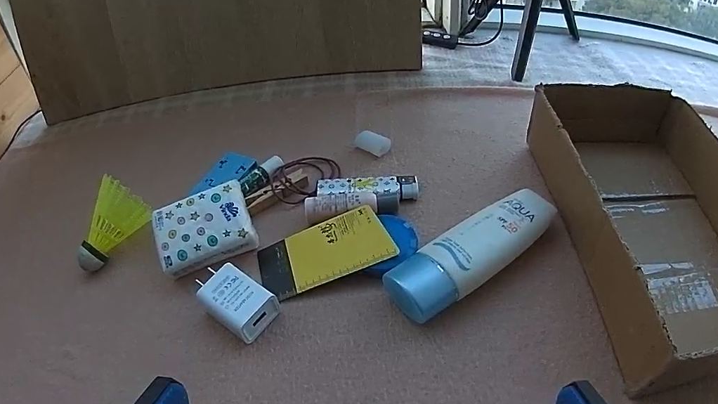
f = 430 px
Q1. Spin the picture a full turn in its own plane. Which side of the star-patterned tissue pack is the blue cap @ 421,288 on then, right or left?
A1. right

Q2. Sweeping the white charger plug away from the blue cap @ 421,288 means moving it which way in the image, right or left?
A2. left

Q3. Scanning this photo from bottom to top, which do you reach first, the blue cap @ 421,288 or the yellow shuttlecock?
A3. the blue cap

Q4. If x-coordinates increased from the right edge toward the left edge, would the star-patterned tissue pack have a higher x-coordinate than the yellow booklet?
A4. yes

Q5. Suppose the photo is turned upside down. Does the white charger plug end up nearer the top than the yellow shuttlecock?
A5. yes

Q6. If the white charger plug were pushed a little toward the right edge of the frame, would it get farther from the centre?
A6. no

